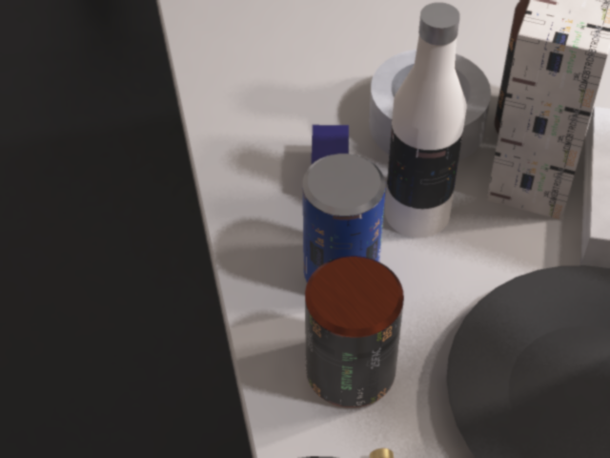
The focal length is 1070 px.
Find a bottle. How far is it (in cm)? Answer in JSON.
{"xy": [427, 130], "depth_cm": 86.1}
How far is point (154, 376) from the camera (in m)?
1.58
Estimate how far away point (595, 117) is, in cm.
100.5
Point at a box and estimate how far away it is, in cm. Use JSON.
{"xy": [549, 103], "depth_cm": 88.1}
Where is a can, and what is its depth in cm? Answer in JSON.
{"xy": [341, 210], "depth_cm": 83.0}
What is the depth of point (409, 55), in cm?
105.1
